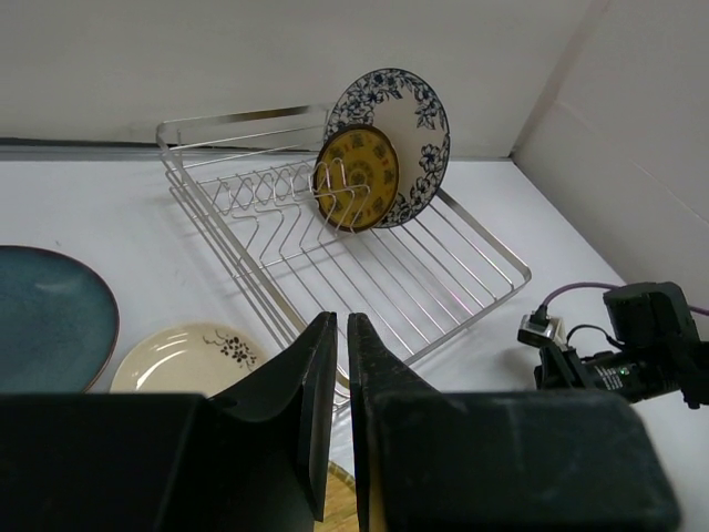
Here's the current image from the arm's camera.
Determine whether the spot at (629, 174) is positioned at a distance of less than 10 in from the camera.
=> no
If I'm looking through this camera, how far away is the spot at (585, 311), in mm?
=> 698 mm
